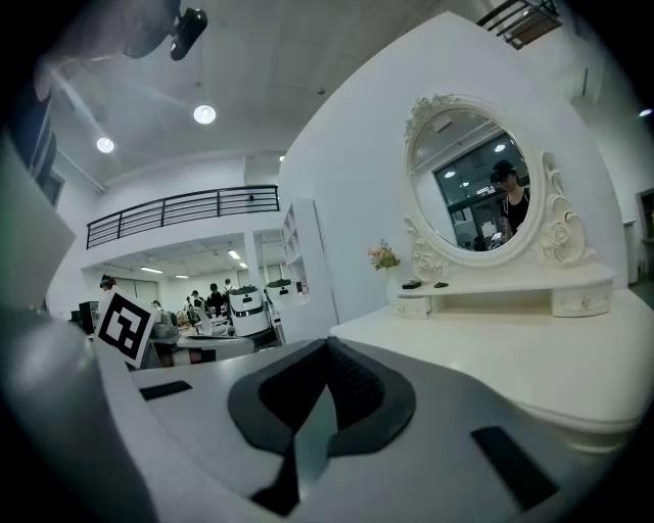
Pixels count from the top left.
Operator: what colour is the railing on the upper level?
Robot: The railing is black.
Operator: What depth would a depth sensor at the camera report for the point at column 219, row 194?
Robot: The depth is 3.33 meters.
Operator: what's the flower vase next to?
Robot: It's next to the oval mirror, on its left side.
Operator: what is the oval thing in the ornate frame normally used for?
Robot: It's a mirror, used for looking at your reflection, for example when grooming or doing makeup.
